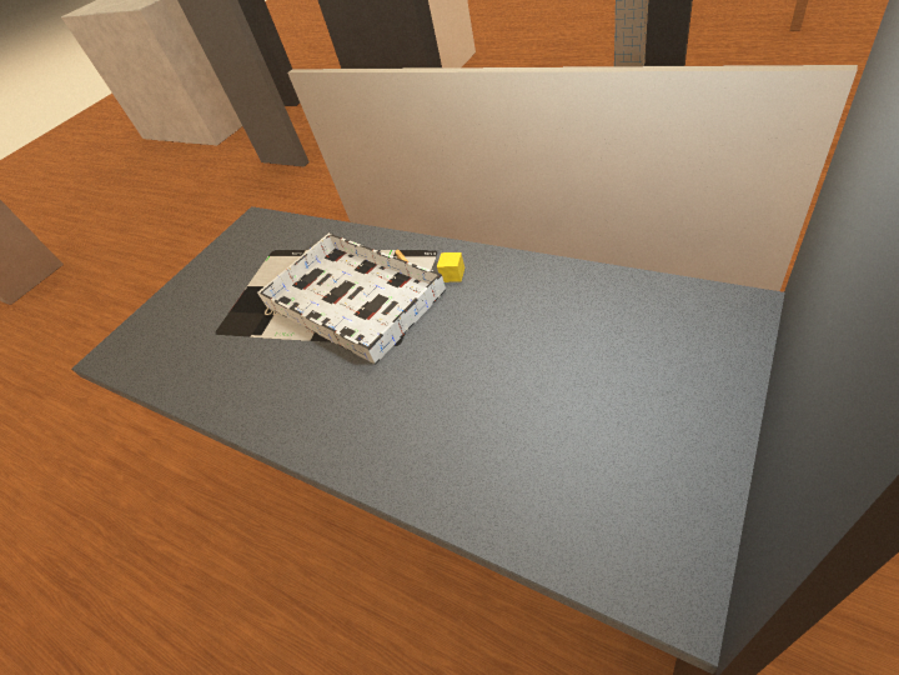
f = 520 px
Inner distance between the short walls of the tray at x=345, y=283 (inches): 11.8 inches
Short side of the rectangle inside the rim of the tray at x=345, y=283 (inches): 7.4 inches
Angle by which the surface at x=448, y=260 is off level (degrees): 2°
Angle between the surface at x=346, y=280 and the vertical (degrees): 90°
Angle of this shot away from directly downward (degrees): 44°
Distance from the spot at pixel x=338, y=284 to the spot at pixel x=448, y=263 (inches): 9.2 inches
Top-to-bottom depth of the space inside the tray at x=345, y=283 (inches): 1.4 inches
